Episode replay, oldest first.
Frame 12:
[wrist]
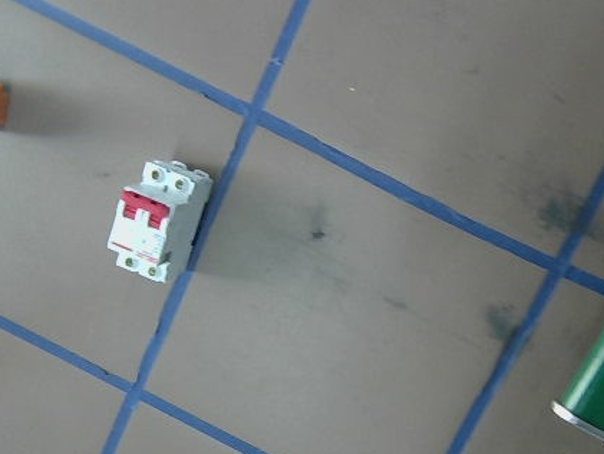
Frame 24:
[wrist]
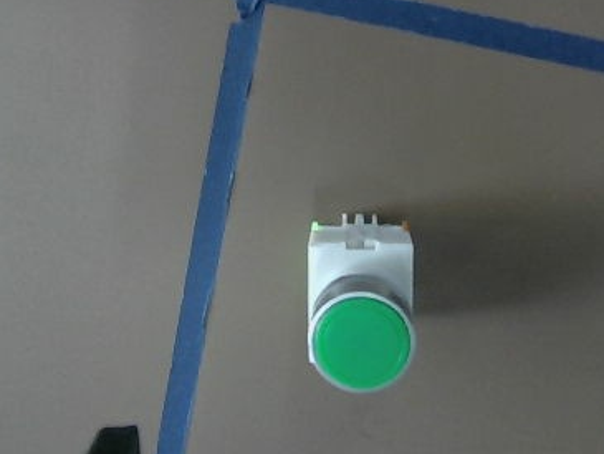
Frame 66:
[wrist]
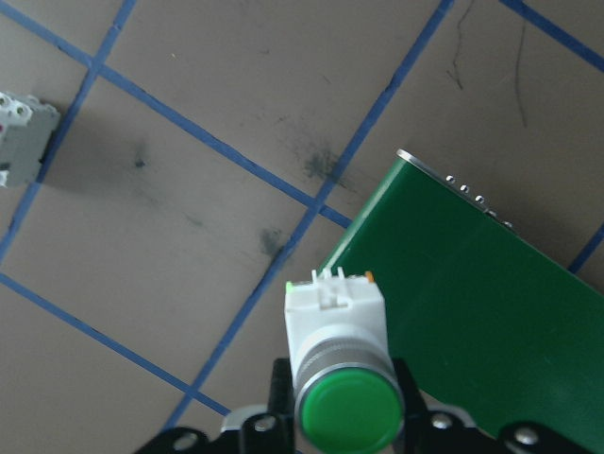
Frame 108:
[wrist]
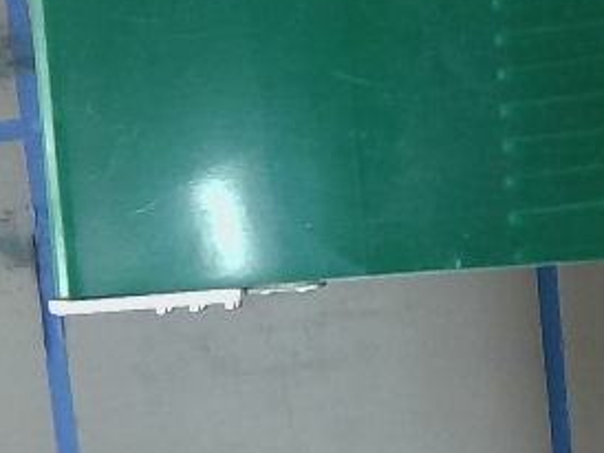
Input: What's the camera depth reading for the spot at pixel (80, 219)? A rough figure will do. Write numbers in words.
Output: forty-four centimetres
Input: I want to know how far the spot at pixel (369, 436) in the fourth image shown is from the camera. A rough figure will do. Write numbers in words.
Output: fifty-one centimetres
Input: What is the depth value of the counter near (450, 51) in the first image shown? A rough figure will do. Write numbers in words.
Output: forty-six centimetres
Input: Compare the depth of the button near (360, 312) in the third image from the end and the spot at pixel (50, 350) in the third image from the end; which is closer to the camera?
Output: the button near (360, 312) in the third image from the end
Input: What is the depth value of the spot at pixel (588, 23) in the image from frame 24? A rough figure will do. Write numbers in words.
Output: twenty-three centimetres
